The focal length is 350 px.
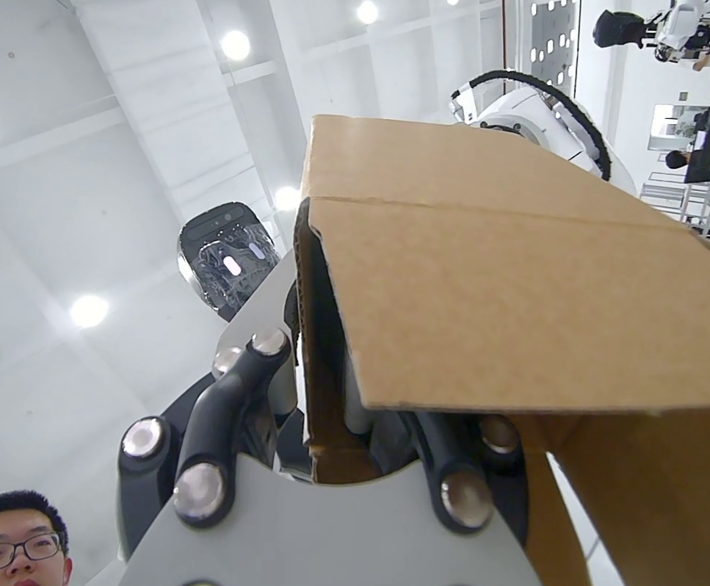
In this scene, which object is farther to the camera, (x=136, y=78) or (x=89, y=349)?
(x=89, y=349)

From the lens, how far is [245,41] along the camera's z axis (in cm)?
334.4

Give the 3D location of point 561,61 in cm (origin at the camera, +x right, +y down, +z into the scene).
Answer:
(342.6, -381.4, 540.5)

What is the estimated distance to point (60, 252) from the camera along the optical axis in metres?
2.68

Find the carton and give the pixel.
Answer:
[510,289]

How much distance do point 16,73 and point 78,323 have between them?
78.05 inches

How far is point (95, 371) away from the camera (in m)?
3.11

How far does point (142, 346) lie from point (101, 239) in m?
1.09

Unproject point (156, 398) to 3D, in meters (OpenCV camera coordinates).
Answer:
(-2.034, 1.074, 3.583)

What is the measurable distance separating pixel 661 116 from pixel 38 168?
7340 mm

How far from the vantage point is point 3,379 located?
8.887 ft

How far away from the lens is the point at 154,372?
3489 millimetres

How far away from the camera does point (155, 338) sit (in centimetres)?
339.7

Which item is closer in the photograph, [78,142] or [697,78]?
[78,142]

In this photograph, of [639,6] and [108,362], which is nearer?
[108,362]

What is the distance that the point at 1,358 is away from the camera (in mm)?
2649

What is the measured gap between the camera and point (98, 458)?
3398mm

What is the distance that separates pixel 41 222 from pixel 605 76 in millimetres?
7224
